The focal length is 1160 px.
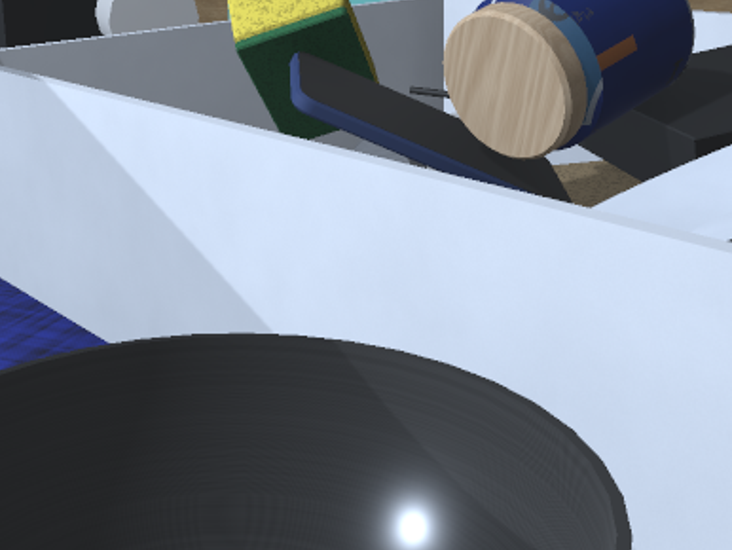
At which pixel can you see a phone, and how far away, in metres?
(410,128), 0.560 metres

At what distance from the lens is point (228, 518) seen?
351 millimetres

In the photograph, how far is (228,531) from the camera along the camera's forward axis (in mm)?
349

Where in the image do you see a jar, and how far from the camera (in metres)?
(567, 50), 0.513 metres

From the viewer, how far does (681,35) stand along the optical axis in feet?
1.821

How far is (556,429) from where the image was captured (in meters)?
0.298

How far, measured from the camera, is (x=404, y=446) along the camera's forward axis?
13.46 inches

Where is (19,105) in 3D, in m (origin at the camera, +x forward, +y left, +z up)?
(0.565, 0.174, 0.085)

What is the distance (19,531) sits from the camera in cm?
32.6

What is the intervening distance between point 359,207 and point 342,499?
9.3cm

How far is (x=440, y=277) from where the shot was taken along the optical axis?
359 millimetres

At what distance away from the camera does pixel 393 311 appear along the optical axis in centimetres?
37.9

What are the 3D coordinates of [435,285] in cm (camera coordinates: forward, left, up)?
(36.2, -2.1, -0.3)

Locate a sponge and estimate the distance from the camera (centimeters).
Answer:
(296,29), 57.3 centimeters
